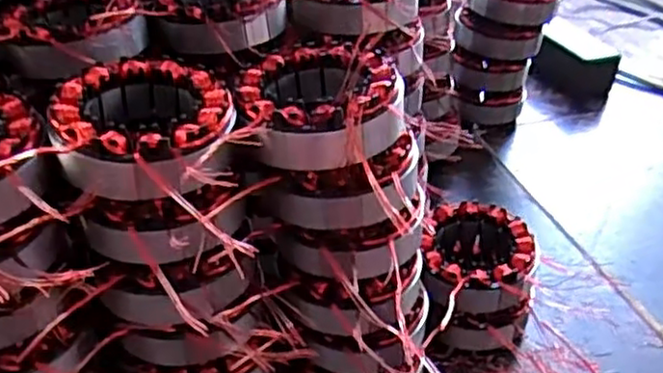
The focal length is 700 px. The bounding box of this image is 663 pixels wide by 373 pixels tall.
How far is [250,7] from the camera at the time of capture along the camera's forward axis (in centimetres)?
45.6

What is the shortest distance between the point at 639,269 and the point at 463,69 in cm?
26.5

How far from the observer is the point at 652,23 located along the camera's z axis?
100.6 centimetres

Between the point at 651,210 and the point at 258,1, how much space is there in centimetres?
41.3

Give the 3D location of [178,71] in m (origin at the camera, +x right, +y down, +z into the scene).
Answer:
(-0.079, -0.060, 0.366)

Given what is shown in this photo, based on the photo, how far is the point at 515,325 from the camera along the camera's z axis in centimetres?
49.6

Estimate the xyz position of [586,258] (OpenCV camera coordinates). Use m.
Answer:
(0.212, 0.060, 0.587)

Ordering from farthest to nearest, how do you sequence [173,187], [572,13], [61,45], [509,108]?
[572,13] → [509,108] → [61,45] → [173,187]

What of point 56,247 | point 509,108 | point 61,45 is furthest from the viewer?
point 509,108

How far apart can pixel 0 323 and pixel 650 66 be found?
0.814 meters

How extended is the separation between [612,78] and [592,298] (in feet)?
1.231

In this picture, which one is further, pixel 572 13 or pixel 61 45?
pixel 572 13

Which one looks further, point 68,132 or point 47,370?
point 47,370

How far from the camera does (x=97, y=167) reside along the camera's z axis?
0.315m

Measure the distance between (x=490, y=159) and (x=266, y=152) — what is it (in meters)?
0.396

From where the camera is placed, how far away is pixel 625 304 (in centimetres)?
54.3

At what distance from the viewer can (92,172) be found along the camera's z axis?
1.035ft

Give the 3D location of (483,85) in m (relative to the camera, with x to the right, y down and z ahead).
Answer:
(0.155, -0.103, 0.719)

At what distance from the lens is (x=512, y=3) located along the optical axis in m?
0.669

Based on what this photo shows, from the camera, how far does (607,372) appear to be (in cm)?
50.0

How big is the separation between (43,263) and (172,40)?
0.185 meters

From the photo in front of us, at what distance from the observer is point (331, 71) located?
1.309 ft

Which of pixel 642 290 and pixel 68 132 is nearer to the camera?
pixel 68 132
